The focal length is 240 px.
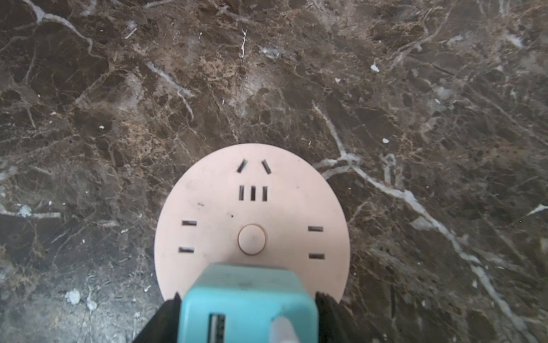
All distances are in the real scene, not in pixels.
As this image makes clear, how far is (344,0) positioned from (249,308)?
23.6 centimetres

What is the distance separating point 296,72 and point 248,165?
0.308 feet

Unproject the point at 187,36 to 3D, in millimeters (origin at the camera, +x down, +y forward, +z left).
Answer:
(-102, 190, 71)

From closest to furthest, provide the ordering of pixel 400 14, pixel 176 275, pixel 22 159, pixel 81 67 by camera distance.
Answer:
pixel 176 275 → pixel 22 159 → pixel 81 67 → pixel 400 14

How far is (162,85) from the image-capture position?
0.176m

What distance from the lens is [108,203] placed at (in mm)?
148

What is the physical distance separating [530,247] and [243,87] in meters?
0.210

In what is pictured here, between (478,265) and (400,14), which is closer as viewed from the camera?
(478,265)

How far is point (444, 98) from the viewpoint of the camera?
0.634 feet

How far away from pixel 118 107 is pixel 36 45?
93mm

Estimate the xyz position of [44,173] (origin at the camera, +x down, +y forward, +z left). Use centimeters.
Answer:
(0.1, 14.9, 15.9)

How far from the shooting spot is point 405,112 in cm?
18.7

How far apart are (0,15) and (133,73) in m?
0.136

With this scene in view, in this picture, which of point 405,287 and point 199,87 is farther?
point 199,87

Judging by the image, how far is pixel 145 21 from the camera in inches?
7.54

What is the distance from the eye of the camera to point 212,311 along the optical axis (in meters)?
0.067

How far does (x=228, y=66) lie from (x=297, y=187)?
0.365 feet

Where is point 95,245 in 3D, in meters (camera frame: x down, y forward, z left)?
(0.044, 0.140, 0.114)

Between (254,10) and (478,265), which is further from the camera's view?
(254,10)

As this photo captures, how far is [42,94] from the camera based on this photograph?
0.165m

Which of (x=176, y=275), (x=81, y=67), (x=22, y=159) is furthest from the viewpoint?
(x=81, y=67)

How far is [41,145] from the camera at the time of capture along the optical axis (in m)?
0.154

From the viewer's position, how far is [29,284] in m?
0.130
